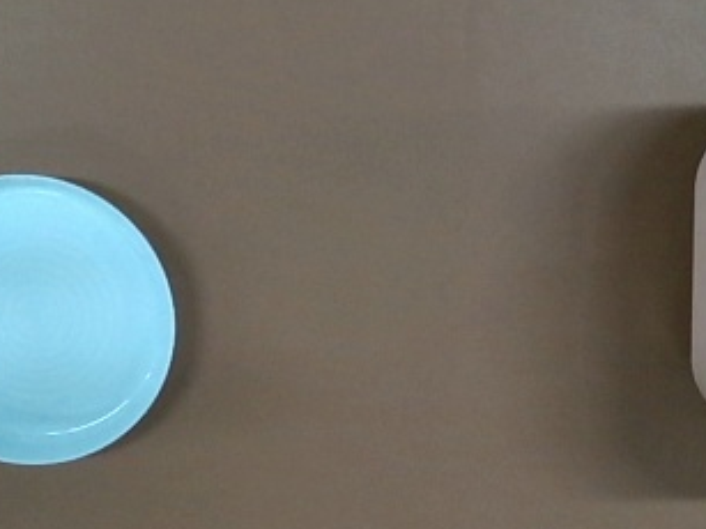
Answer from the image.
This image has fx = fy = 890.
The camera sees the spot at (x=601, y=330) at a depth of 57 cm.
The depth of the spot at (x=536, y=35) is 54 cm.
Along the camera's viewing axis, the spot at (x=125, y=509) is 59 cm out.
